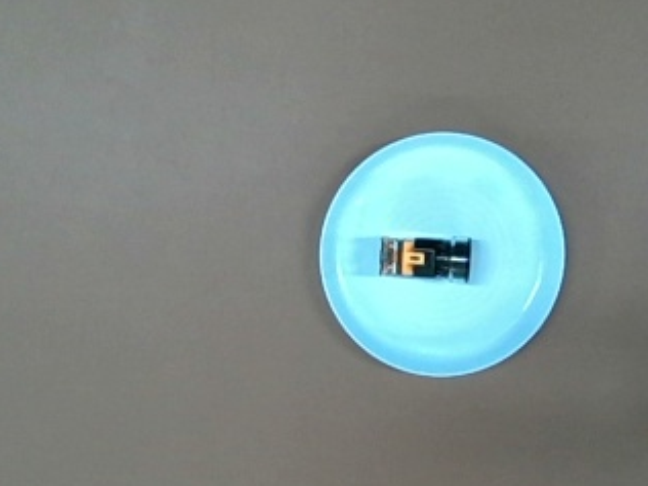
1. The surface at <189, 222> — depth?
The surface at <189, 222> has a depth from the camera of 0.633m.
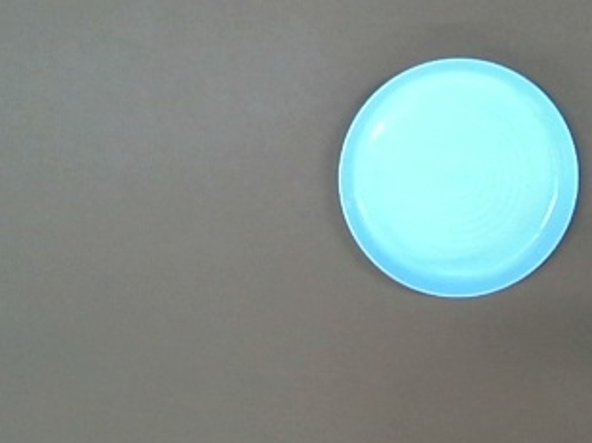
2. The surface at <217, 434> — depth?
The surface at <217, 434> has a depth from the camera of 0.638m.
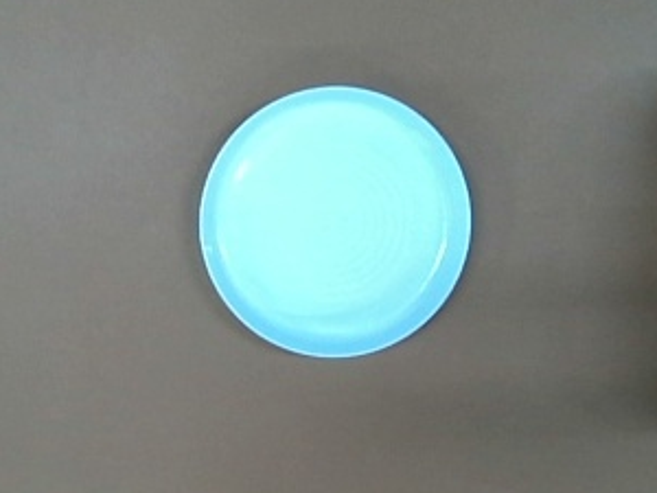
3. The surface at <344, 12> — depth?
The surface at <344, 12> has a depth from the camera of 0.598m.
